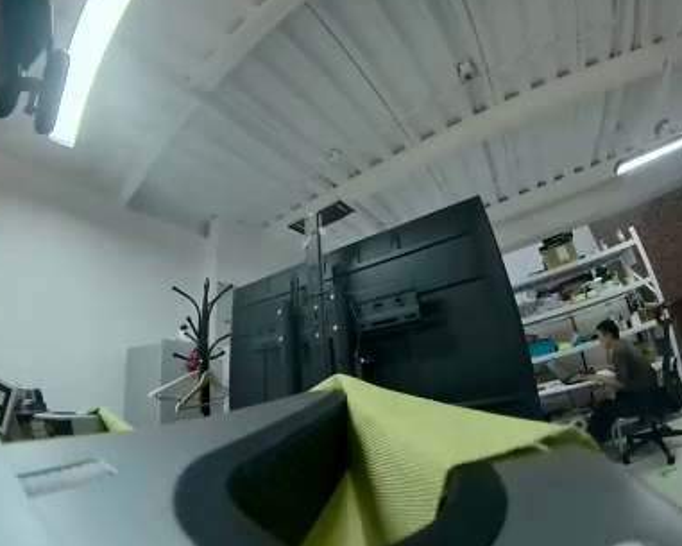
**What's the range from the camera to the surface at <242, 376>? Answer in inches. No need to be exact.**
44 in

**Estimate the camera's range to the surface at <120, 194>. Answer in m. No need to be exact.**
2.04 m

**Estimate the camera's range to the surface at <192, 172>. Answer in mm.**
2137 mm

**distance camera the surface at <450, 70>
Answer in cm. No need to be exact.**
144 cm

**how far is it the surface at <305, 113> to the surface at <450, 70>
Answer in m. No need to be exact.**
1.04 m

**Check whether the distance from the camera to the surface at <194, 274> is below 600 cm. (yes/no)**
yes

